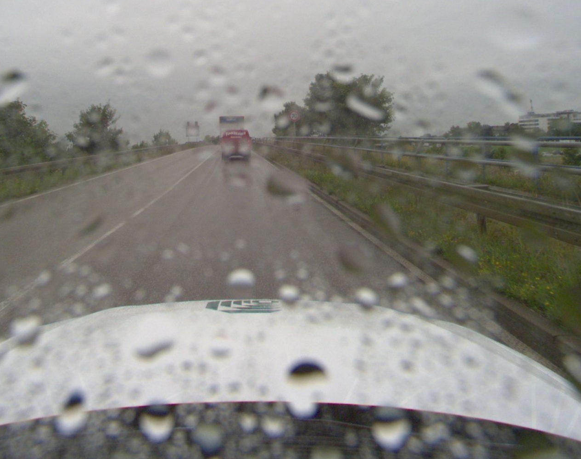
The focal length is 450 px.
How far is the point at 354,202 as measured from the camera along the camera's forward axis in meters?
9.27

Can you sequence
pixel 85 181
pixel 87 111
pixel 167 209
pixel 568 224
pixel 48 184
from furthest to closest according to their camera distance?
1. pixel 87 111
2. pixel 85 181
3. pixel 48 184
4. pixel 167 209
5. pixel 568 224

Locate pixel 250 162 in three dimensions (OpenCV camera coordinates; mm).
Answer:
(-2447, -3946, 26745)

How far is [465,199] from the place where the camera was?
19.6 ft

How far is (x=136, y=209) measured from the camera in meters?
9.24

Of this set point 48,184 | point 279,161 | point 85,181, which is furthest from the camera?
point 279,161

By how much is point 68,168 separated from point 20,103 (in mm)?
5705

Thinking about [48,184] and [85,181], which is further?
[85,181]

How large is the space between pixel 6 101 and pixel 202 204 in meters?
16.0

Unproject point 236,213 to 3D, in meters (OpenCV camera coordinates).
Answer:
(-1.07, -0.31, 8.69)

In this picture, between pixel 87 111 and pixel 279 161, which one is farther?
pixel 87 111

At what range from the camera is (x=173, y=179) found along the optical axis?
1531cm

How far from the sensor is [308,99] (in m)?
43.0

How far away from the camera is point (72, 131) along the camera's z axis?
3450cm

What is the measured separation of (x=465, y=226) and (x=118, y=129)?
1343 inches

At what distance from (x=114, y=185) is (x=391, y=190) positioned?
897cm

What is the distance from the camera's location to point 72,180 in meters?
15.6

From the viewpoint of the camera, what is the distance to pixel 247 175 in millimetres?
26815

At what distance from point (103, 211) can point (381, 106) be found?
2537 cm

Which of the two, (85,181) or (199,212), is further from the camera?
(85,181)

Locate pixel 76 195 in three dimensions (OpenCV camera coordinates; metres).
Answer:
(-5.77, -0.84, 11.50)

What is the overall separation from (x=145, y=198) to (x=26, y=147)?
12.6 metres

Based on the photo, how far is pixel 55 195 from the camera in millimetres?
11569
